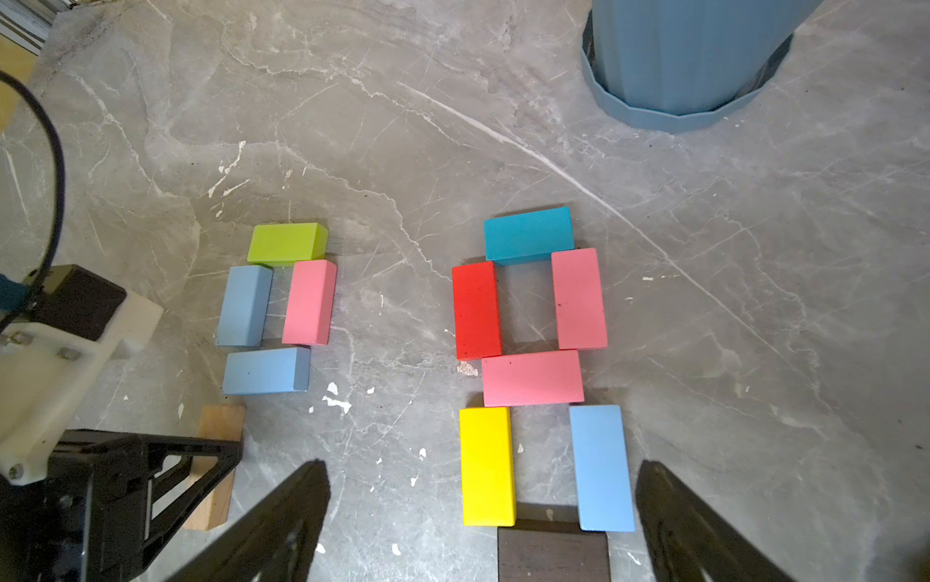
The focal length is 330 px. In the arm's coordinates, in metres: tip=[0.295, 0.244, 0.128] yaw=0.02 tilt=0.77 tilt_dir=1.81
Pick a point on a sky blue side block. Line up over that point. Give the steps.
Sky blue side block: at (602, 467)
Spot straight below the gripper: (516, 434)
Offset right in the image ≈ 0.048 m
Offset up in the image ≈ -0.013 m
Image right, in the arm's axes = (cos(yaw), sin(yaw)) = (cos(0.02), sin(0.02)) = (1.000, 0.020)
Image up, in the arm's axes = (-sin(yaw), cos(yaw)) = (-0.020, 1.000)
Move = offset right × image right + offset up × image up = 0.048 × (1.000, 0.020) + (-0.013) × (-0.020, 1.000) = (0.048, -0.012) m
New position = tip + move = (0.295, 0.244) + (0.048, -0.012) = (0.343, 0.232) m
Distance to move = √(0.048² + (-0.012)²) = 0.049 m
Lined up before moving (within 0.02 m)? 0.049 ≥ 0.02, so no
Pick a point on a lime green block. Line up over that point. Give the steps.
Lime green block: at (282, 243)
Spot straight below the gripper: (516, 434)
Offset right in the image ≈ -0.180 m
Offset up in the image ≈ 0.131 m
Image right, in the arm's axes = (cos(yaw), sin(yaw)) = (cos(0.02), sin(0.02)) = (1.000, 0.020)
Image up, in the arm's axes = (-sin(yaw), cos(yaw)) = (-0.020, 1.000)
Move = offset right × image right + offset up × image up = -0.180 × (1.000, 0.020) + 0.131 × (-0.020, 1.000) = (-0.183, 0.127) m
New position = tip + move = (0.295, 0.244) + (-0.183, 0.127) = (0.112, 0.371) m
Distance to move = √((-0.183)² + 0.127²) = 0.223 m
Lined up before moving (within 0.02 m)? 0.223 ≥ 0.02, so no
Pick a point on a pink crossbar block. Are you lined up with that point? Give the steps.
Pink crossbar block: at (524, 379)
Spot straight below the gripper: (516, 434)
Offset right in the image ≈ 0.008 m
Offset up in the image ≈ 0.032 m
Image right, in the arm's axes = (cos(yaw), sin(yaw)) = (cos(0.02), sin(0.02)) = (1.000, 0.020)
Image up, in the arm's axes = (-sin(yaw), cos(yaw)) = (-0.020, 1.000)
Move = offset right × image right + offset up × image up = 0.008 × (1.000, 0.020) + 0.032 × (-0.020, 1.000) = (0.007, 0.032) m
New position = tip + move = (0.295, 0.244) + (0.007, 0.032) = (0.302, 0.276) m
Distance to move = √(0.007² + 0.032²) = 0.033 m
Lined up (within 0.02 m)? 0.033 ≥ 0.02, so no
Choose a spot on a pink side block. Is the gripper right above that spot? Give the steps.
Pink side block: at (576, 273)
Spot straight below the gripper: (516, 434)
Offset right in the image ≈ 0.043 m
Offset up in the image ≈ 0.092 m
Image right, in the arm's axes = (cos(yaw), sin(yaw)) = (cos(0.02), sin(0.02)) = (1.000, 0.020)
Image up, in the arm's axes = (-sin(yaw), cos(yaw)) = (-0.020, 1.000)
Move = offset right × image right + offset up × image up = 0.043 × (1.000, 0.020) + 0.092 × (-0.020, 1.000) = (0.041, 0.093) m
New position = tip + move = (0.295, 0.244) + (0.041, 0.093) = (0.336, 0.337) m
Distance to move = √(0.041² + 0.093²) = 0.102 m
Lined up (within 0.02 m)? 0.102 ≥ 0.02, so no
